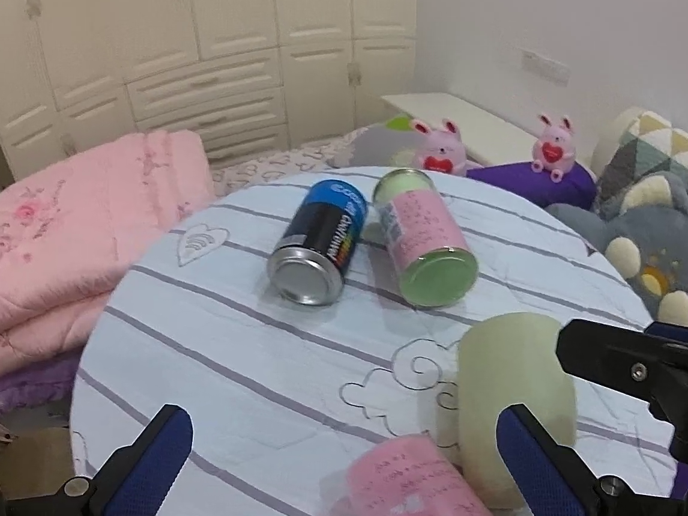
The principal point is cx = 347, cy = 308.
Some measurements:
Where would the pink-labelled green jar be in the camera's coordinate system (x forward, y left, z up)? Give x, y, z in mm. (274, -63, 49)
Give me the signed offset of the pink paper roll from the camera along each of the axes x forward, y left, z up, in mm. (144, -33, -95)
